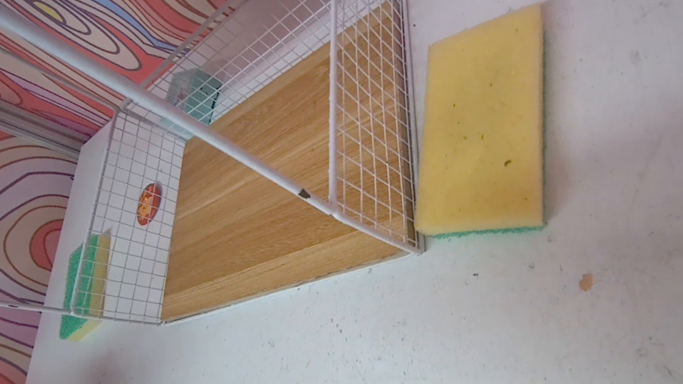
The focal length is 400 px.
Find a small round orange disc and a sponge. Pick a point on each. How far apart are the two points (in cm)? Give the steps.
Small round orange disc: pixel (149, 199), depth ≈ 49.1 cm
Sponge: pixel (480, 169), depth ≈ 21.4 cm
Gap across the image ≈ 34.2 cm
Depth gap = 49.1 − 21.4 = 27.7 cm
Distance = √(gap across the image² + depth gap²) = √(34.2² + 27.7²) = 44.0 cm
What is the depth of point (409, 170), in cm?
25.9
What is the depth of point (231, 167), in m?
0.376
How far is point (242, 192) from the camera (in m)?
0.353
